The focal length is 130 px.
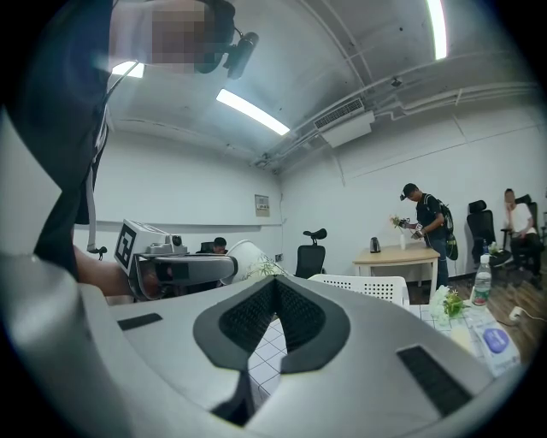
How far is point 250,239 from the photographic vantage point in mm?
3029

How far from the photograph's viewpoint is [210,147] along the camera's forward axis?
101.62 inches

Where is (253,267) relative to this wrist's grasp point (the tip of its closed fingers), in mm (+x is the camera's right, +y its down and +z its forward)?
(-19, 6, 34)

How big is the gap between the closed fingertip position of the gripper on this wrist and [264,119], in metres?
2.278

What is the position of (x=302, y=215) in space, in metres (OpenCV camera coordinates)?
(0.684, -0.011, 3.255)

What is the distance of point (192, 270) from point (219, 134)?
120.64 inches

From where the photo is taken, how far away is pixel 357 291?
41.6 centimetres

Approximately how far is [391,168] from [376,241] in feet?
4.701

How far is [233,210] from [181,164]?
1.461 m

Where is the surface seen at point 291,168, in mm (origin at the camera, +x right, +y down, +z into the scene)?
(432, -1388, 3634)

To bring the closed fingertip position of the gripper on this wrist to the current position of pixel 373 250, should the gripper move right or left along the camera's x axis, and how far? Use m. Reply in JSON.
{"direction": "right", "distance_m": 1.427}

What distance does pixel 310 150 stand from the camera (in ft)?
9.985

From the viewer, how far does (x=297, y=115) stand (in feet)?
7.169

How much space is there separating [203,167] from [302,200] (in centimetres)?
247.6

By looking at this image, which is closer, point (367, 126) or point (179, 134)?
point (367, 126)

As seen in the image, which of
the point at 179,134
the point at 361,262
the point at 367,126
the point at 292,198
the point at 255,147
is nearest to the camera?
the point at 361,262

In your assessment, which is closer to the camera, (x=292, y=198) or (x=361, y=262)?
(x=361, y=262)

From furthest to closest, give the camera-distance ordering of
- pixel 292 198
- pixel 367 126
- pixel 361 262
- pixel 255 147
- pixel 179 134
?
pixel 292 198 > pixel 255 147 > pixel 179 134 > pixel 367 126 > pixel 361 262

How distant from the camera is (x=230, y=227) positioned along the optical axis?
107.94 inches

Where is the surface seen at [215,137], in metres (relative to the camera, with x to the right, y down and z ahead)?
(-1.287, -1.668, 2.361)

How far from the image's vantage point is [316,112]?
2126mm

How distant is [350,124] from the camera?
70.89 inches

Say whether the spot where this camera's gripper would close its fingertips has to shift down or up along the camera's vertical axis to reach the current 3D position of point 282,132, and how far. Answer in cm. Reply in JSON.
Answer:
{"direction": "up", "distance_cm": 152.7}

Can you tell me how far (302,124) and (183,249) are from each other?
2579mm

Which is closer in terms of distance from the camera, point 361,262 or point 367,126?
point 361,262

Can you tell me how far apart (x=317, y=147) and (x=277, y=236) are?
8.450 feet

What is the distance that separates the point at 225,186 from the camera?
2758 mm
